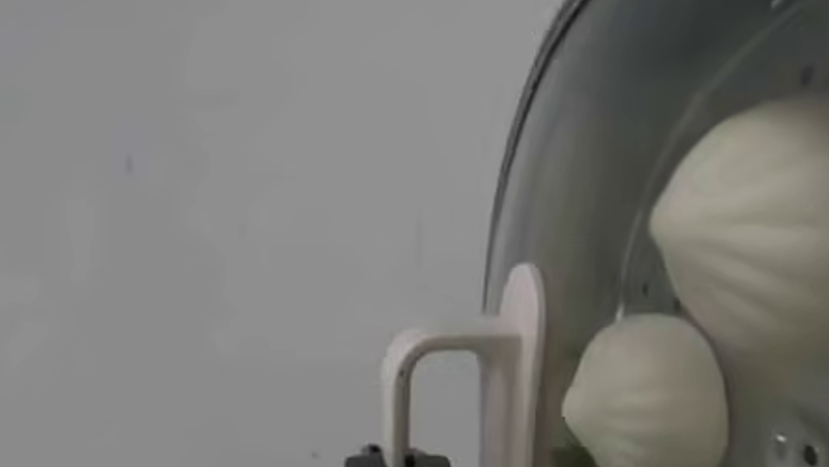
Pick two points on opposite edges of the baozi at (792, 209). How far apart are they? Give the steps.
Physical size ~ 7.4 cm
Edge pixels: (777, 100), (813, 358)
Apparent size = sqrt((813 - 777)**2 + (358 - 100)**2) = 260 px
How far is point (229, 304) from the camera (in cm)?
48.6
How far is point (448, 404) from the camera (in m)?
0.500
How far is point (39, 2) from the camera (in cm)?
45.0
